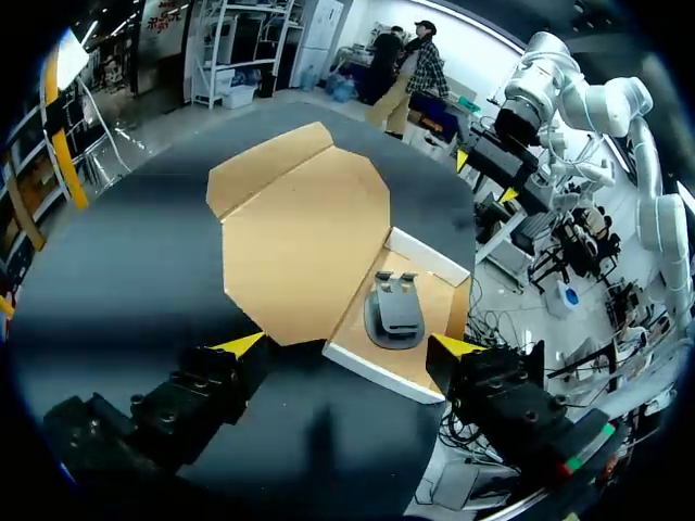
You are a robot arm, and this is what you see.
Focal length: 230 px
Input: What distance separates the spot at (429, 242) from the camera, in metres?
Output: Its depth is about 0.389 metres.
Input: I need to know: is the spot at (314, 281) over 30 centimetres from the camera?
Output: Nope
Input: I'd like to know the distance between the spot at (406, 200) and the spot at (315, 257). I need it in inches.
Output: That's roughly 11.8 inches.
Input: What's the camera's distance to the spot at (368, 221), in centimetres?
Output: 28.3 centimetres or so.
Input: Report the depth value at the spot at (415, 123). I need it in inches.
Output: That's 140.2 inches.
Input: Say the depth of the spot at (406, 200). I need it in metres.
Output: Around 0.447 metres.
